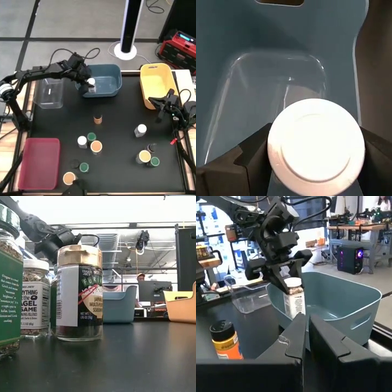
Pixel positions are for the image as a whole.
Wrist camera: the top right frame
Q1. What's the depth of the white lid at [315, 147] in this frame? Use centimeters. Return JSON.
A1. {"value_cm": 7.6}

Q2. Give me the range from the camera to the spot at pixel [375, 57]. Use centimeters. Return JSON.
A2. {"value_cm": 28.6}

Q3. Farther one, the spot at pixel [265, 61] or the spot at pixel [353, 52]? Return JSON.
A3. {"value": "spot at pixel [265, 61]"}

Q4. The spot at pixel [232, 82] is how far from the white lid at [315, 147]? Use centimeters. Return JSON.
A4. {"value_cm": 20.5}

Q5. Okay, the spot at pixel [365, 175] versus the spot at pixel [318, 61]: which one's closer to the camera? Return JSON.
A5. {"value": "spot at pixel [365, 175]"}

